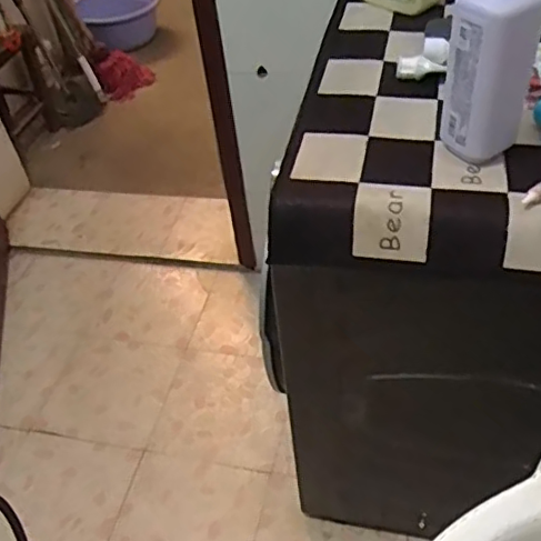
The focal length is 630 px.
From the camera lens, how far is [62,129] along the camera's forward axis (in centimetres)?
232.8

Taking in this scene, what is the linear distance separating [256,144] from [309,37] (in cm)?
28.0

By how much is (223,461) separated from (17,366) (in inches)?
23.21

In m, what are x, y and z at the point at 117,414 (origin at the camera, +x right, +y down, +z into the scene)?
(-0.363, 0.342, 1.482)

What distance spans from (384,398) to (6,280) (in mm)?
1278

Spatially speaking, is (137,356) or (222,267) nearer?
(137,356)

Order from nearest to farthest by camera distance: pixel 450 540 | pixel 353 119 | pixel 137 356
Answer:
pixel 450 540
pixel 353 119
pixel 137 356

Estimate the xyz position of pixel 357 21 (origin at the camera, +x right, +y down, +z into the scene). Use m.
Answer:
(0.138, -0.397, 1.013)

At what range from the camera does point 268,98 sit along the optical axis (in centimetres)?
138.2

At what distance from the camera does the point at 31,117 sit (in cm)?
217.8

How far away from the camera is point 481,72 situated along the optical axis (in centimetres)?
63.9

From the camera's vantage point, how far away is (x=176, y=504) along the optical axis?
1.329m

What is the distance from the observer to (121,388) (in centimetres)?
153.3

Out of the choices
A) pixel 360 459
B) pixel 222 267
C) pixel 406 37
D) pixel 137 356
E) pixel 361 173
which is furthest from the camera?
pixel 222 267

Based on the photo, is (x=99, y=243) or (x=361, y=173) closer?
(x=361, y=173)

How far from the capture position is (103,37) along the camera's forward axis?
2624mm

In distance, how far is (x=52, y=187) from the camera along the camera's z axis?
2.066m

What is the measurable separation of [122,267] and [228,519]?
0.803 meters

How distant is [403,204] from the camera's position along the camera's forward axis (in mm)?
683

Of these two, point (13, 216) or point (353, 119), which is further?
point (13, 216)

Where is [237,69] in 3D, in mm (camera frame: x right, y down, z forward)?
(-70, -419, 1322)

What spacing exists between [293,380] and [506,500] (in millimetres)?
493

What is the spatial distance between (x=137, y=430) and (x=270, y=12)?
94.9 centimetres
